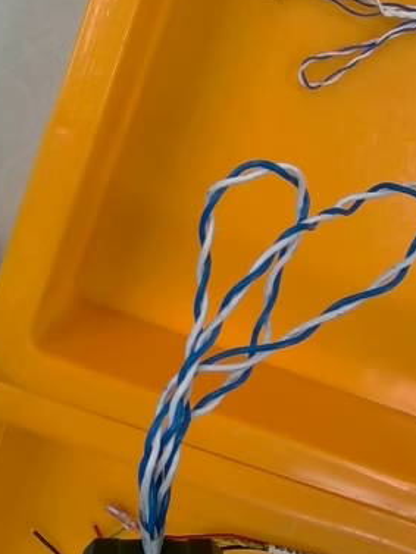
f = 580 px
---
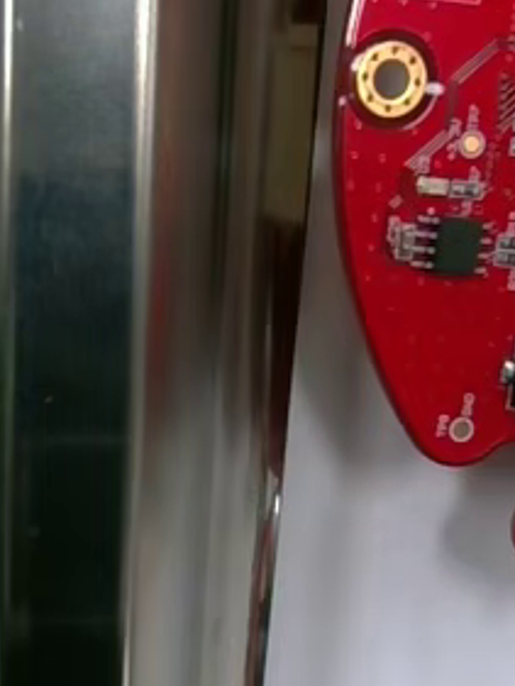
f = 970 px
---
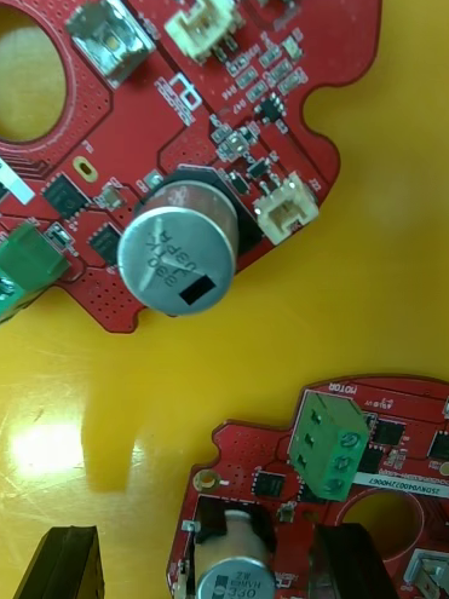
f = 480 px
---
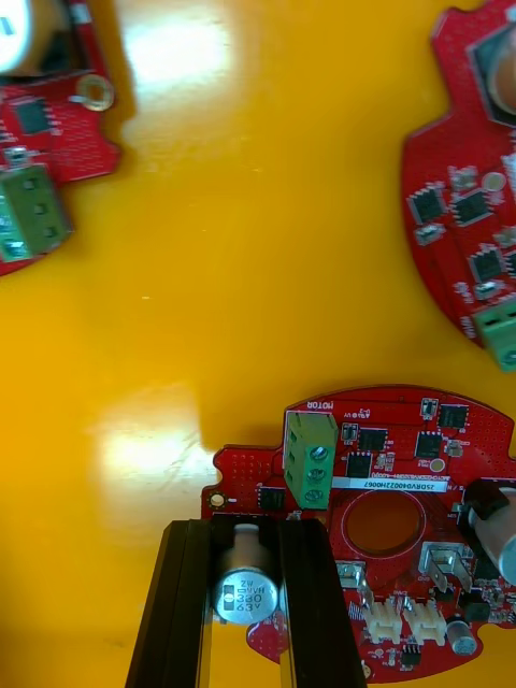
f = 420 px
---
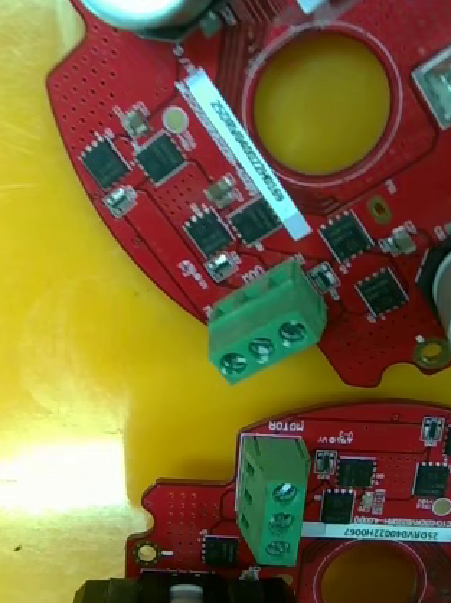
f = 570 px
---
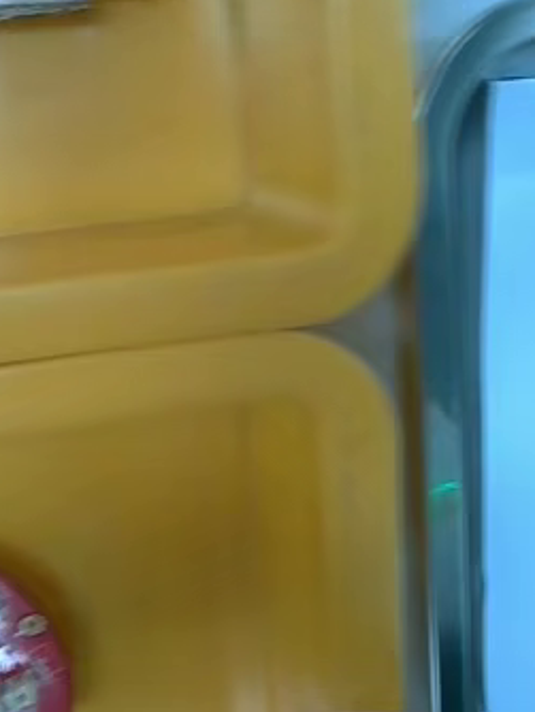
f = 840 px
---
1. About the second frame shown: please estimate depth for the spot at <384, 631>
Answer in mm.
around 105 millimetres
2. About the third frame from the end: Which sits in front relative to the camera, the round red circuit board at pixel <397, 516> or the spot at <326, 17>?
the spot at <326, 17>
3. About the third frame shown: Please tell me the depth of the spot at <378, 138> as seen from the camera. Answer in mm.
around 82 millimetres
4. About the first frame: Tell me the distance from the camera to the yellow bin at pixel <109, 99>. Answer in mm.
around 188 millimetres
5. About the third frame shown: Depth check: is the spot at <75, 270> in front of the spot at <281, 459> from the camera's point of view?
yes
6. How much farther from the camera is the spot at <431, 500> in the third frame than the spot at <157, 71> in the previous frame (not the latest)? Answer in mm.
29 millimetres
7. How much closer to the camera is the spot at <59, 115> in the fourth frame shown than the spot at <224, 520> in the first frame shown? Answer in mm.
212 millimetres
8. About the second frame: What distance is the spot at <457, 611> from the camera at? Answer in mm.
around 105 millimetres
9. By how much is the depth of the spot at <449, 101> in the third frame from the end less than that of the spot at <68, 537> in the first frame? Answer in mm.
208 millimetres
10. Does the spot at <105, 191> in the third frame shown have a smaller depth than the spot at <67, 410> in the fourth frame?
yes
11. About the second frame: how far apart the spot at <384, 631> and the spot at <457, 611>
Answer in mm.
around 8 millimetres
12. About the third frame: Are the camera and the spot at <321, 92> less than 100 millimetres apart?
yes
